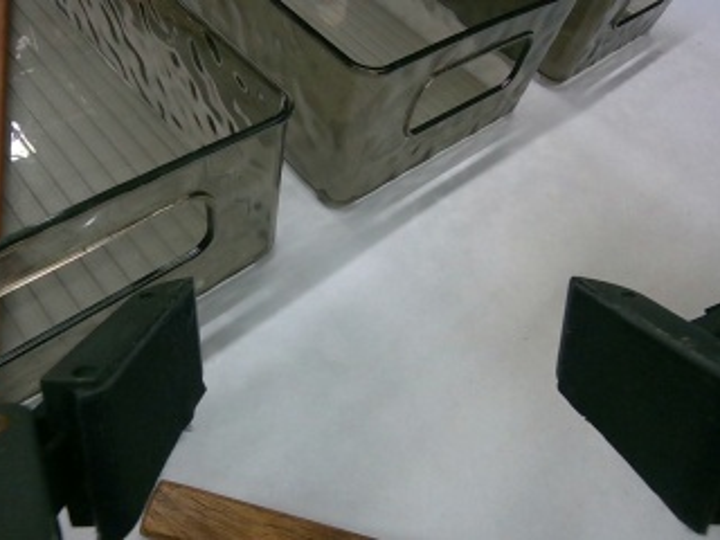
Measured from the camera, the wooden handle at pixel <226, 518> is 14.6cm away.
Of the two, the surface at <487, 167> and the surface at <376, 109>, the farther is the surface at <487, 167>.
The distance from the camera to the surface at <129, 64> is 23.4cm.
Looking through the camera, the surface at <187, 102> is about 20.8cm away.
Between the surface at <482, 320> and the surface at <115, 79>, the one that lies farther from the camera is the surface at <115, 79>.
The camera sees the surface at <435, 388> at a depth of 19.3cm.
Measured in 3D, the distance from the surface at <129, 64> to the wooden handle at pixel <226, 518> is 21.0cm.
